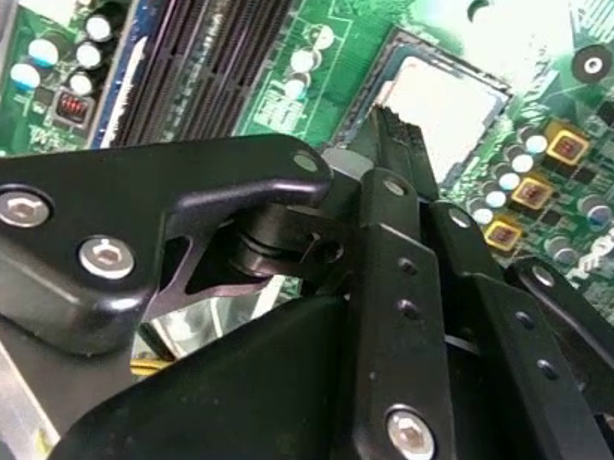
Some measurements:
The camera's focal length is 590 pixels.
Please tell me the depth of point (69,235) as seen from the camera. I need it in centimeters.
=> 7.3 cm.
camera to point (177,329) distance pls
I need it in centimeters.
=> 23.1 cm.
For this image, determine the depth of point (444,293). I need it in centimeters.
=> 10.6 cm.
